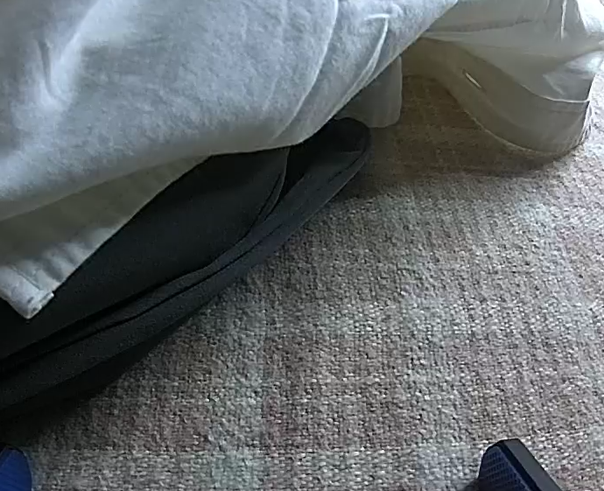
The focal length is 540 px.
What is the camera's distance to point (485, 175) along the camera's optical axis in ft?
0.60

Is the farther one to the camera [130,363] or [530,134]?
[530,134]

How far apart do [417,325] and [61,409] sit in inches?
3.73

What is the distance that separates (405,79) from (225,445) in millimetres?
170

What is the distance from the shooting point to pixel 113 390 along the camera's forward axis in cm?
12.4

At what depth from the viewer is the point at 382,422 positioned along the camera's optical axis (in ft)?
0.40

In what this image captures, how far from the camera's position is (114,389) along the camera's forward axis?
12.4 cm

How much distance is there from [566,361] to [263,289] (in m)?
0.09

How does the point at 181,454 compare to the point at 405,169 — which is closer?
the point at 181,454

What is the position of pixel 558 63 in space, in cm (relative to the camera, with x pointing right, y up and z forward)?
(9.3, 6.7, 17.3)

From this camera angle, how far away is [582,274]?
0.15 meters

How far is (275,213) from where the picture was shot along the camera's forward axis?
138mm

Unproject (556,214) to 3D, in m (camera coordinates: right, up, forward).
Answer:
(0.088, 0.012, 0.172)

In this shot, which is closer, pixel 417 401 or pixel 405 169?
pixel 417 401

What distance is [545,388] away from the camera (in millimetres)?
131

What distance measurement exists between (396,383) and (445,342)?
0.02 metres

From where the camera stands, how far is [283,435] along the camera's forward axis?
11.9 centimetres

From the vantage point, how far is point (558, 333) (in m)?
0.14

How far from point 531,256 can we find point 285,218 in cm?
8.0

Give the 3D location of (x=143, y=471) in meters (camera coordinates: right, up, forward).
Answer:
(-0.035, -0.051, 0.111)

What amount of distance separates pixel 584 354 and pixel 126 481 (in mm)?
126
